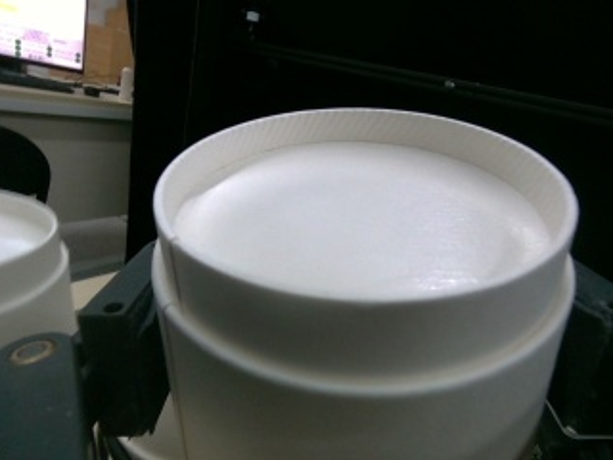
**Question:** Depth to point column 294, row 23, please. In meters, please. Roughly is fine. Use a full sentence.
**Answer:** Measured from the camera, point column 294, row 23 is 1.3 m away.

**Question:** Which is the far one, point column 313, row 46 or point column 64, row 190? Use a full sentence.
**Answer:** Depth comparison of point column 313, row 46 and point column 64, row 190: the farther is point column 64, row 190.

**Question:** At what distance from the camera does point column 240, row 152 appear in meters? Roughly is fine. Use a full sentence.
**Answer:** The picture puts point column 240, row 152 at a depth of 0.1 m.

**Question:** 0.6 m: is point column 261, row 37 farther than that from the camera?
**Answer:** yes

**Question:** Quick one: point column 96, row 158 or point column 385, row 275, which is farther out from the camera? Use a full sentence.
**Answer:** In this photo, of point column 385, row 275 and point column 96, row 158, the more distant one is point column 96, row 158.

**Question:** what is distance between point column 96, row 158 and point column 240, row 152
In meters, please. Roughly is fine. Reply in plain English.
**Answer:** Straight-line distance, point column 96, row 158 to point column 240, row 152: 1.8 m.

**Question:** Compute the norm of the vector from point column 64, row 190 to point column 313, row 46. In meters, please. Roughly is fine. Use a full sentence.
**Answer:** The vector from point column 64, row 190 to point column 313, row 46 has a length of 1.1 m.

